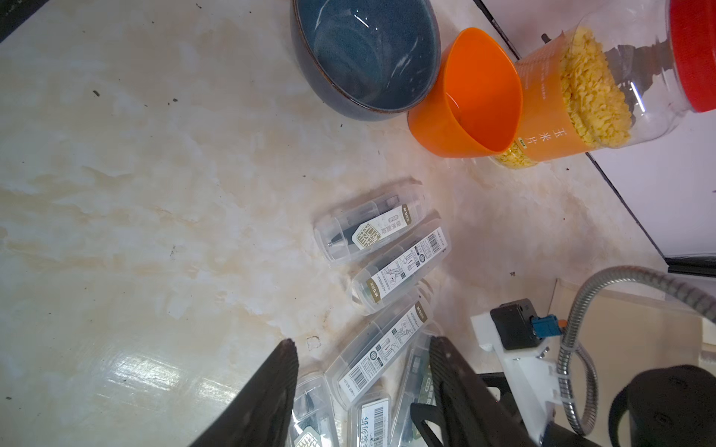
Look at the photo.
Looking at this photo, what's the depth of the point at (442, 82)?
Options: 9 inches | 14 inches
9 inches

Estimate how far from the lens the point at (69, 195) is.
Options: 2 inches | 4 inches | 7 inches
7 inches

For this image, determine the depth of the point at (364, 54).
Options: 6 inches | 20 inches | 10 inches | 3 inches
10 inches

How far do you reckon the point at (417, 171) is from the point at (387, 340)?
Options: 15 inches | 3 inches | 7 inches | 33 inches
7 inches

